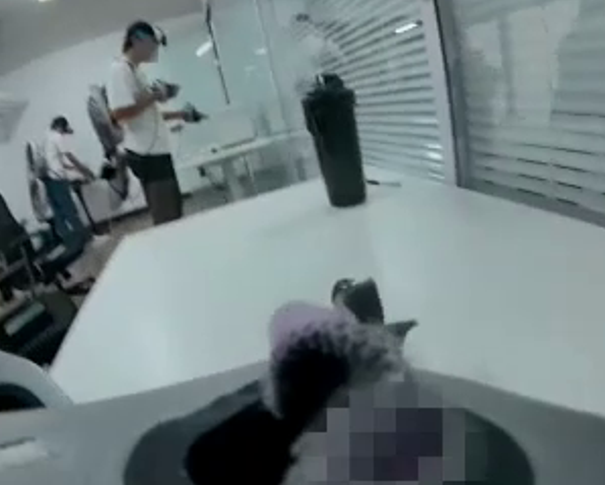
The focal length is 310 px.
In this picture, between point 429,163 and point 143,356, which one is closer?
point 143,356

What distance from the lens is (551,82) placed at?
26.2 centimetres

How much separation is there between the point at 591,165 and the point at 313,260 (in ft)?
1.143

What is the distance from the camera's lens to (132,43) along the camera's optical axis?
150.2cm

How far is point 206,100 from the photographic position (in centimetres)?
346.3

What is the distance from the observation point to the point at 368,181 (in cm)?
58.7

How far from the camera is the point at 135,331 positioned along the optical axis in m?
0.311

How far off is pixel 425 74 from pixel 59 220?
3169 mm

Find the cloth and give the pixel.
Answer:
[352, 447]

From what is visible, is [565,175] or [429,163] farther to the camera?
[429,163]

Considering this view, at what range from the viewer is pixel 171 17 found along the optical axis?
303.1 cm

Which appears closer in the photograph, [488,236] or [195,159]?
[488,236]

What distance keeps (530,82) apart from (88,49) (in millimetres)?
4411

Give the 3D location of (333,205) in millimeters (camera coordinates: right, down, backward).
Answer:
(53, -61, -509)

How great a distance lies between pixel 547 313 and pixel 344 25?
2.337 ft

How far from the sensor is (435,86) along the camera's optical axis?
413 millimetres

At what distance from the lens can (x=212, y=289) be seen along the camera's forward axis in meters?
0.360

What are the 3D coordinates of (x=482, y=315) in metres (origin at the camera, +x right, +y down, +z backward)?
(0.141, 0.061, -0.219)
